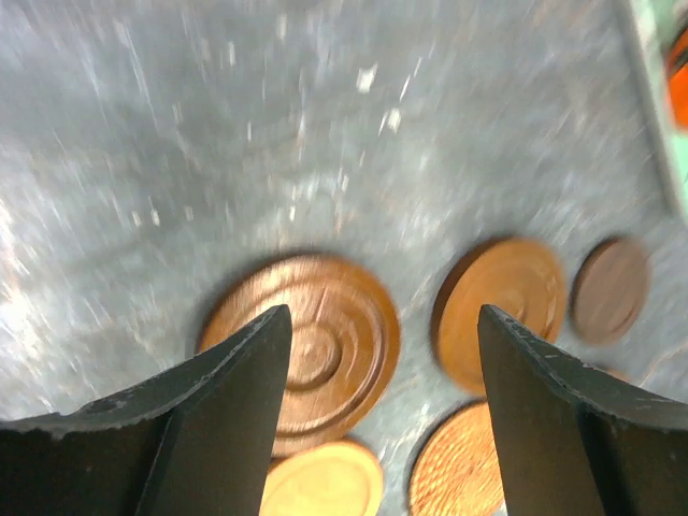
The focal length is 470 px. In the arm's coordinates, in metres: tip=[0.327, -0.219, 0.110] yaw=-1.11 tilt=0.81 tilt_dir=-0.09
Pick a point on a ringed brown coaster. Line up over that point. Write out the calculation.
Ringed brown coaster: at (333, 295)
Spot straight below the gripper: (295, 262)
Offset right in the image ~ 0.020 m
Offset up in the image ~ -0.020 m
Image right, in the arm's axes = (cos(yaw), sin(yaw)) = (cos(-1.11), sin(-1.11)) = (0.445, -0.896)
Image up, in the arm's axes = (-sin(yaw), cos(yaw)) = (0.896, 0.445)
Move = offset right * image right + offset up * image up = 0.020 * (0.445, -0.896) + (-0.020) * (0.896, 0.445) = (-0.009, -0.027) m
New position = tip + move = (0.327, -0.219) + (-0.009, -0.027) = (0.318, -0.246) m
Length of the move = sqrt((-0.009)**2 + (-0.027)**2) = 0.028 m
Lined up before moving (within 0.02 m)? 0.028 >= 0.02, so no
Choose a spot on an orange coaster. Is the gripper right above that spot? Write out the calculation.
Orange coaster: at (324, 483)
Spot straight below the gripper: (295, 262)
Offset right in the image ~ 0.013 m
Offset up in the image ~ -0.136 m
Image right, in the arm's axes = (cos(yaw), sin(yaw)) = (cos(-1.11), sin(-1.11)) = (0.445, -0.896)
Image up, in the arm's axes = (-sin(yaw), cos(yaw)) = (0.896, 0.445)
Move = offset right * image right + offset up * image up = 0.013 * (0.445, -0.896) + (-0.136) * (0.896, 0.445) = (-0.116, -0.072) m
New position = tip + move = (0.327, -0.219) + (-0.116, -0.072) = (0.211, -0.291) m
Length of the move = sqrt((-0.116)**2 + (-0.072)**2) = 0.137 m
Lined up (within 0.02 m)? 0.137 >= 0.02, so no
